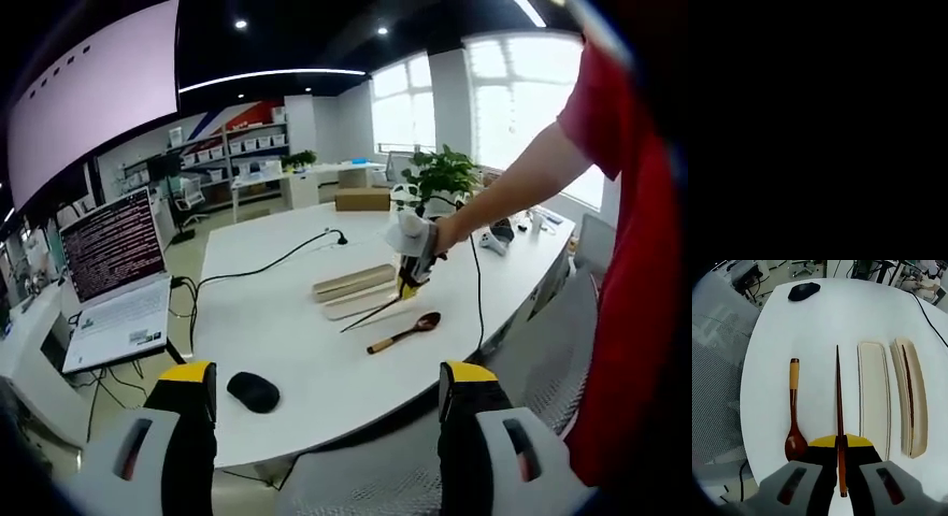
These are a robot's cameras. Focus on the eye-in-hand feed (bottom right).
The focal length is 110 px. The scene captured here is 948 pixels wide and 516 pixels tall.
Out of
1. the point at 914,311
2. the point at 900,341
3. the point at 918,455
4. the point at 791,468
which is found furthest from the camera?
the point at 914,311

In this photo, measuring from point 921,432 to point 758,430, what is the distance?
0.322 m

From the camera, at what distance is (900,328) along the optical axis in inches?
8.23

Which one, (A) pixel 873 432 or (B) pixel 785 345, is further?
(B) pixel 785 345

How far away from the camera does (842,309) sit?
8.94 inches

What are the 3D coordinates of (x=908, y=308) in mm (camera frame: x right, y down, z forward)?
(307, -298, 233)

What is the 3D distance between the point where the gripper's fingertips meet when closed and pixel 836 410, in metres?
0.055

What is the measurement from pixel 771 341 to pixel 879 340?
0.761 feet

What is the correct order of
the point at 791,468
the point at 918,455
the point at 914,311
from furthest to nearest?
the point at 914,311
the point at 918,455
the point at 791,468

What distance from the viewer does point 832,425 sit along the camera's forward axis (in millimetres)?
173

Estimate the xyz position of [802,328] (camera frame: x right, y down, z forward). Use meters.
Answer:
(-0.043, -0.129, 0.217)

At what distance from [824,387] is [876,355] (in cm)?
12.1

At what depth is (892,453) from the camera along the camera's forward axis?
0.152 meters

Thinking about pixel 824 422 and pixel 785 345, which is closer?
pixel 824 422

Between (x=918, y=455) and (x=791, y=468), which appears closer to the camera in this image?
(x=791, y=468)

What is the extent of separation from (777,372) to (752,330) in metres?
0.173

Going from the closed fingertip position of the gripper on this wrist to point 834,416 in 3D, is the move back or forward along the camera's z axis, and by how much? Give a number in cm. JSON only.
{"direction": "forward", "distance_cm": 5.0}

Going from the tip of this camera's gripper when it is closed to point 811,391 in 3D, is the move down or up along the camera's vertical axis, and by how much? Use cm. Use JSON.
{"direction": "up", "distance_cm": 4.7}

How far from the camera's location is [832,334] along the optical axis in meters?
0.209

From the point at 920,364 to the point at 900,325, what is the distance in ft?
0.401

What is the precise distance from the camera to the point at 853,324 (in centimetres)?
21.3

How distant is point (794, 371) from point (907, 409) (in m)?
0.216

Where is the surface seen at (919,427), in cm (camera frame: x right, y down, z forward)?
(19.4, 8.3, 15.0)

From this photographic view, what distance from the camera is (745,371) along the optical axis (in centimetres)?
20.3

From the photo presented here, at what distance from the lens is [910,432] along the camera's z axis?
148 mm

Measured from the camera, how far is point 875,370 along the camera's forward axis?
187 mm

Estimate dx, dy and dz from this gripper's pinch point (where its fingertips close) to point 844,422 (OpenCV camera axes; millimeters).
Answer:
(7, 4, 46)
